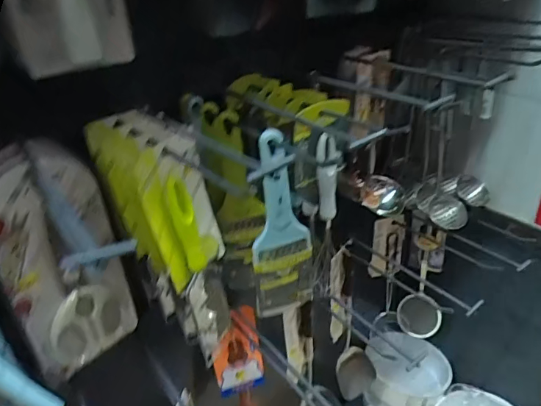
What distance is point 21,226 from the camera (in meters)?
0.44

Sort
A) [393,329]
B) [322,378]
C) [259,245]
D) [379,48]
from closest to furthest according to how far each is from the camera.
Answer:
[259,245] < [379,48] < [393,329] < [322,378]

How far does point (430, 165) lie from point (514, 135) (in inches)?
7.07

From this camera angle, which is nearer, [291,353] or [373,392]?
[291,353]

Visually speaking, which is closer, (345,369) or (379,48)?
(379,48)

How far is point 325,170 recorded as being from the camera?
1.675 ft

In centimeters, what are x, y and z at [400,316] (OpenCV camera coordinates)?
(33.8, 29.5, 116.2)

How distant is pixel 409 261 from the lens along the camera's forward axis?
118.0 centimetres

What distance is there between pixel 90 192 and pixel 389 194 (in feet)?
1.72

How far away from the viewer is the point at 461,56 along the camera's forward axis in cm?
76.9

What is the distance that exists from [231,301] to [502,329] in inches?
31.52

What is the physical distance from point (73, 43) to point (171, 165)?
0.14m

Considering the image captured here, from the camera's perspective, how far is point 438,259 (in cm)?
113.4

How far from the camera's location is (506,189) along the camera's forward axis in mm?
1072

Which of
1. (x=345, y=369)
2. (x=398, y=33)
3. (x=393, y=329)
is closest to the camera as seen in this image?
(x=398, y=33)

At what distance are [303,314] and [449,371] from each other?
0.69 metres

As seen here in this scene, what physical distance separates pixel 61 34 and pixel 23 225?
0.19 metres

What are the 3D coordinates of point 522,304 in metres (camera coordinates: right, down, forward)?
(0.608, 0.243, 1.067)

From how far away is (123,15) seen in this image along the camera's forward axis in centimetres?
40.9

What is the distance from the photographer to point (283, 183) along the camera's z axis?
1.485 feet

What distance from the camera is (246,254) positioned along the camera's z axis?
59.4 cm

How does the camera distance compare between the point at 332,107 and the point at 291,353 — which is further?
the point at 291,353

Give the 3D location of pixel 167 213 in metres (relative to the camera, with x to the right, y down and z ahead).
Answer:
(-0.105, 0.011, 0.460)
